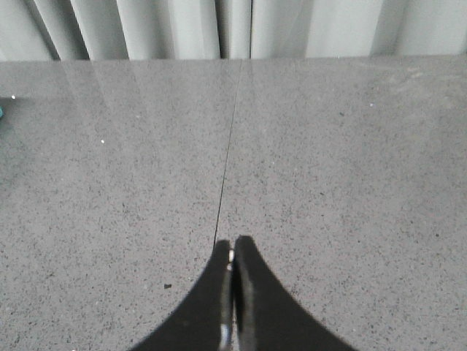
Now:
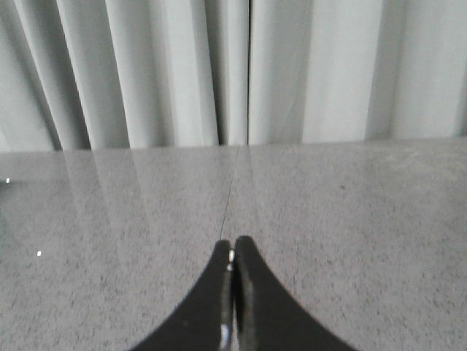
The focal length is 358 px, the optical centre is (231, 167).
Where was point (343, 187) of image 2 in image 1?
[342, 114]
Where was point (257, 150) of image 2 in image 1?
[260, 65]
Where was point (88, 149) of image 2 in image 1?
[87, 60]
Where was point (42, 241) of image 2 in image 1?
[63, 167]
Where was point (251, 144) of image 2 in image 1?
[253, 58]
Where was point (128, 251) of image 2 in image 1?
[143, 179]
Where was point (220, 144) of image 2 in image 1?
[222, 57]
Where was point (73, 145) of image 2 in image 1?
[71, 56]
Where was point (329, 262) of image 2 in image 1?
[322, 193]
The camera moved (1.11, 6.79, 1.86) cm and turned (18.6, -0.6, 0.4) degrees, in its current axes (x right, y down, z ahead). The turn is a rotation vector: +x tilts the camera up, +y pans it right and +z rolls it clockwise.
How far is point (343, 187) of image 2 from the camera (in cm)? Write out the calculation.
Same point in image 1: (342, 114)
Lens distortion: small
With the camera's turn undone = (342, 114) rotated by (-18.6, 0.6, -0.4) degrees = (347, 230)
Shift in y = 230 - 187 = 43 px
Pixels from centre = 230 - 167 = 63 px
Depth = (focal length × move down - pixels from centre × move ahead) / shift = (358 × 6.79 - 63 × 1.86) / 43 = (2430.82 - 117.18) / 43 = 2313.64 / 43 = 53.8 cm
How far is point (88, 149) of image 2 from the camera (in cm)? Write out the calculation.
Same point in image 1: (87, 60)
Lens distortion: small
With the camera's turn undone = (87, 60) rotated by (-18.6, 0.6, -0.4) degrees = (97, 180)
Shift in y = 180 - 149 = 31 px
Pixels from centre = 180 - 167 = 13 px
Depth = (focal length × move down - pixels from centre × move ahead) / shift = (358 × 6.79 - 13 × 1.86) / 31 = (2430.82 - 24.18) / 31 = 2406.64 / 31 = 77.6 cm
